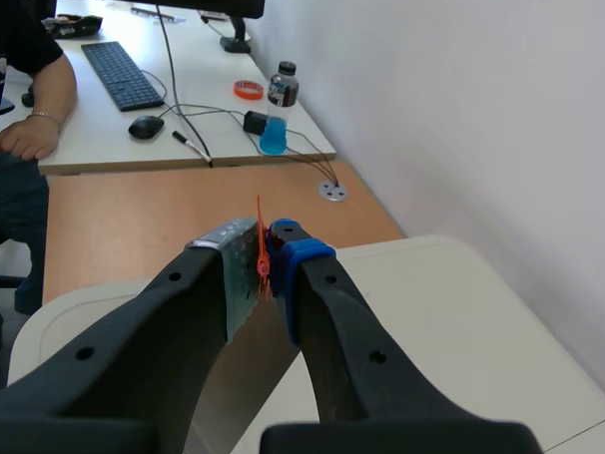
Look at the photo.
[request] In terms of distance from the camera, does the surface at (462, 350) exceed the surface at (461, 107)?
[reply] no
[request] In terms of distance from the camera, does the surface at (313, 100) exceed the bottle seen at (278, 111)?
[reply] yes
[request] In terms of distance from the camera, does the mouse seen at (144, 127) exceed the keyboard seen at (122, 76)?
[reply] no
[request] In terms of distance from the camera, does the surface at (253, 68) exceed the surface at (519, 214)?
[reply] yes
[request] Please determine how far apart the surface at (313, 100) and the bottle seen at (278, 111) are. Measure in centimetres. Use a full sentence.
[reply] In the real scene, the surface at (313, 100) and the bottle seen at (278, 111) are separated by 27.1 cm, point to point.
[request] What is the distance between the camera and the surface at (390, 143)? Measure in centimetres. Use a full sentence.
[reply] Judging by eye, the surface at (390, 143) is 87.3 cm from the camera.
